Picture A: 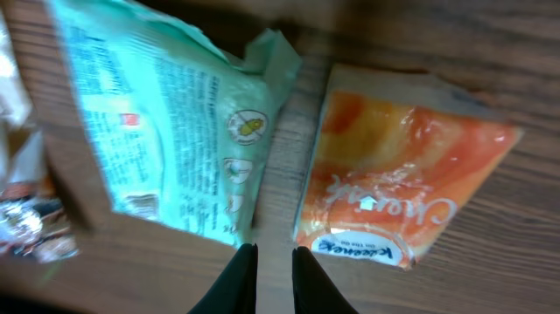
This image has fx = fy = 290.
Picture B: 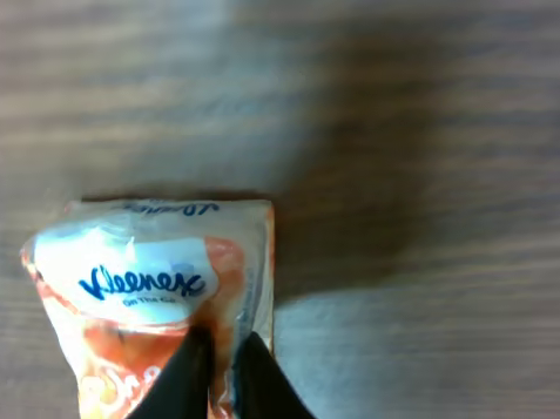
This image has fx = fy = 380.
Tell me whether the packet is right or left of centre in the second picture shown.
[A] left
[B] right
[A] left
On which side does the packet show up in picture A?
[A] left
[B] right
[B] right
